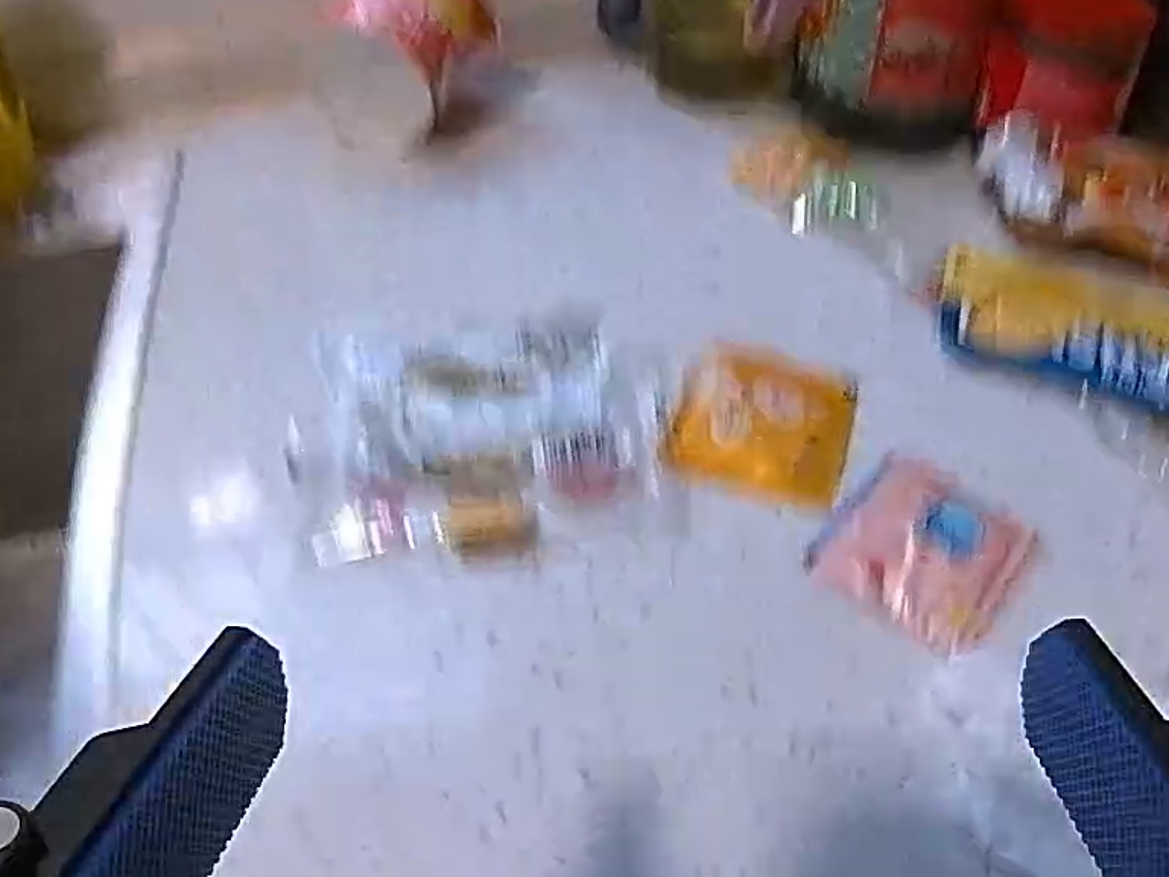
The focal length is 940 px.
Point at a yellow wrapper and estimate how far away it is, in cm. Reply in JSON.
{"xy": [766, 426], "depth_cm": 32.4}
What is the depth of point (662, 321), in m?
0.366
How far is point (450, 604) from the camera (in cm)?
27.2
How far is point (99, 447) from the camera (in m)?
0.304
